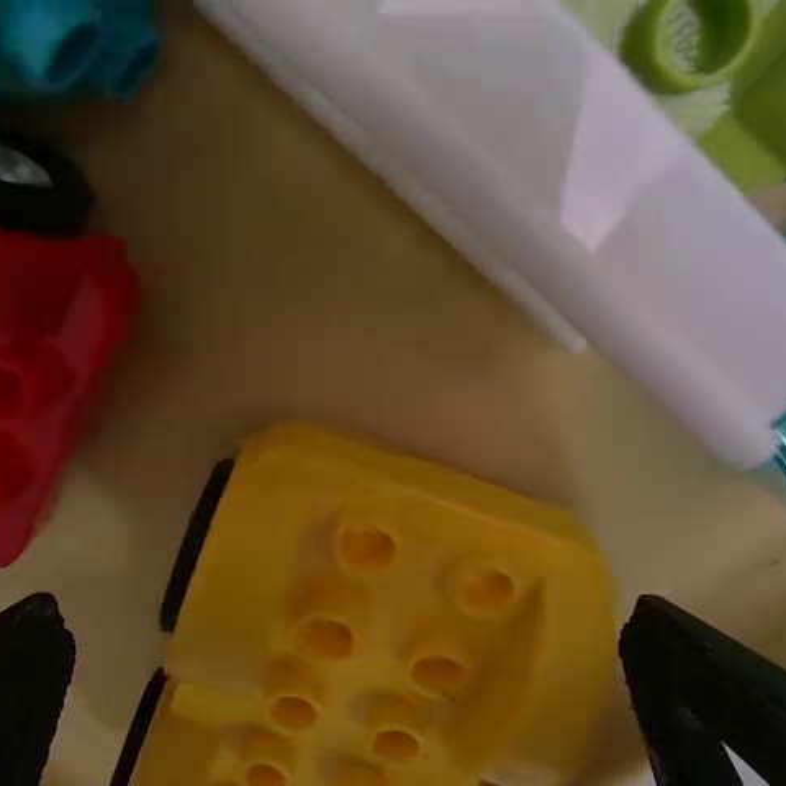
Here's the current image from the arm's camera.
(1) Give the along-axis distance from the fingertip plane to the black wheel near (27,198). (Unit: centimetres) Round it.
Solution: 1 cm.
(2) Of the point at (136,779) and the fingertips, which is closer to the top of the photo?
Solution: The fingertips.
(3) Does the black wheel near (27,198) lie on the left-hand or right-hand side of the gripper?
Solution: Left.
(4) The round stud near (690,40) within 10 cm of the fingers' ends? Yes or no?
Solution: Yes.
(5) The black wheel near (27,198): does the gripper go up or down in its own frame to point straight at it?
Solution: Up.
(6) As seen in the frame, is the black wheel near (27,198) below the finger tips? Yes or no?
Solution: No.
